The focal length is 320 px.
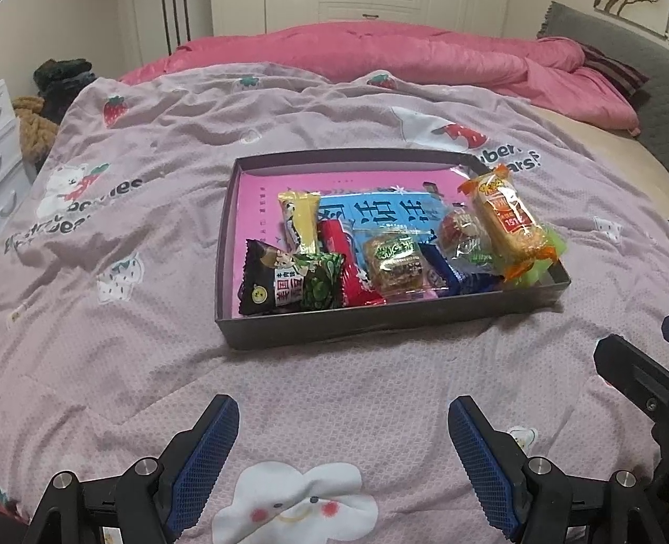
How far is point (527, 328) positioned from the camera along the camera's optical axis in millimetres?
237

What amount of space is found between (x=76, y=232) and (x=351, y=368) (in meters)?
0.334

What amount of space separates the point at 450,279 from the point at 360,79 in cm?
53.2

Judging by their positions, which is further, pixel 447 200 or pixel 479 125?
pixel 479 125

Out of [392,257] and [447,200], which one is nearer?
[392,257]

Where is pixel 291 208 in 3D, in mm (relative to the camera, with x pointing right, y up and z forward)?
(-37, 56, 281)

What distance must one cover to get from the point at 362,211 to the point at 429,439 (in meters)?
0.227

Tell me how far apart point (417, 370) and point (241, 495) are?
14.5 centimetres

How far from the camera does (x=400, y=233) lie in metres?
0.268

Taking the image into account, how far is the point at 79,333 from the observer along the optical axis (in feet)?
0.715

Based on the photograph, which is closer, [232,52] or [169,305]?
[169,305]

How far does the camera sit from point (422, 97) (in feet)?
1.846

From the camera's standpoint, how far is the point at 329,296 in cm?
22.6

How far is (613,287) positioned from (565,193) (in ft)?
0.586

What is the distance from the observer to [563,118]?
76.3 cm

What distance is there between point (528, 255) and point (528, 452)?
14.2 centimetres

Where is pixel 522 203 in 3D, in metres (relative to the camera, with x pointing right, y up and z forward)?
(0.152, 0.061, 0.230)

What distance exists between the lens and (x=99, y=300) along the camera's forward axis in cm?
24.2

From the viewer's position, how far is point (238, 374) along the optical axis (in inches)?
8.29

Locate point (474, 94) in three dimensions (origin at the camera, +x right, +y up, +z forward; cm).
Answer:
(28.9, 39.0, 57.2)

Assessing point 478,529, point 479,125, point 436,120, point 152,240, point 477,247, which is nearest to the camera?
point 478,529

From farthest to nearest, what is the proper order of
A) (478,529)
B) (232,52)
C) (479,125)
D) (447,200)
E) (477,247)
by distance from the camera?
(232,52), (479,125), (447,200), (477,247), (478,529)

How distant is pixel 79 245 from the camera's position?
269 millimetres
